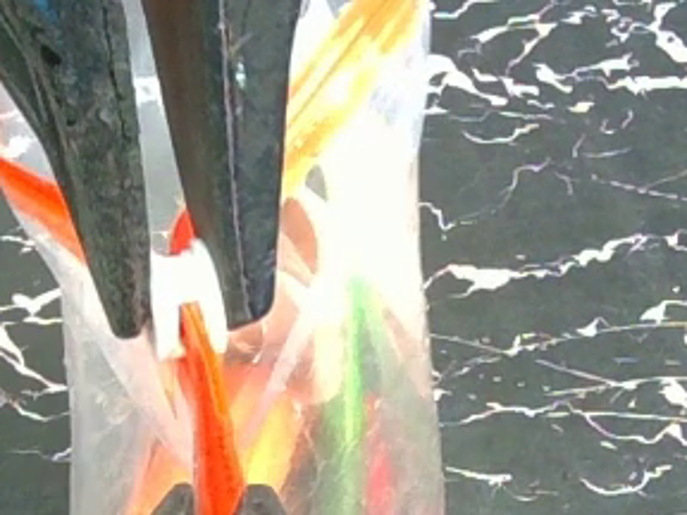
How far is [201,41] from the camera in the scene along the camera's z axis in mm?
112

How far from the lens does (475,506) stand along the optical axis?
1.369ft

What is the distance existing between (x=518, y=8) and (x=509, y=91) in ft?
0.21

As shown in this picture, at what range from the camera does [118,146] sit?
0.375ft

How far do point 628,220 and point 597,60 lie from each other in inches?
4.13

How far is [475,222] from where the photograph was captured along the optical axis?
501 mm

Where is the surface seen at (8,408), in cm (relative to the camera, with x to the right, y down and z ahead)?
(-13.9, 6.2, 41.5)

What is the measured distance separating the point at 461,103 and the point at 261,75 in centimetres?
43.8

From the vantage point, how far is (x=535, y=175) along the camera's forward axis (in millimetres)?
522

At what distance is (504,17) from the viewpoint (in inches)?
23.01

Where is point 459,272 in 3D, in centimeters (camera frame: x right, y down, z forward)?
(5.2, 0.8, 48.4)

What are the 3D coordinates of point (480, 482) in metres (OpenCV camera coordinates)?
(0.056, 0.093, 0.423)

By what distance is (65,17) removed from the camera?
0.10 m

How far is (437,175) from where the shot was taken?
51.5 centimetres

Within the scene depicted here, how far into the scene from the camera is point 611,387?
458 millimetres
